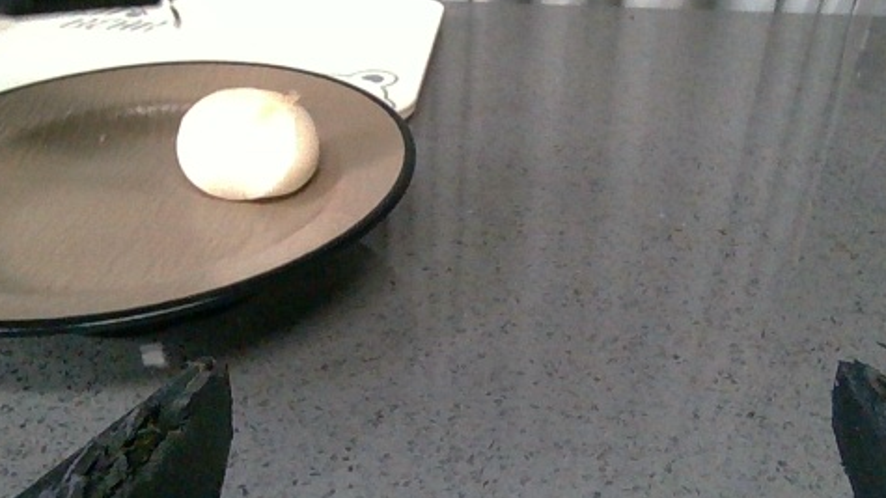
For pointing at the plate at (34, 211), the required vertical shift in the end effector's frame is down.
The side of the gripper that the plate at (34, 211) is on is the left.
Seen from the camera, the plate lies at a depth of 313 mm.
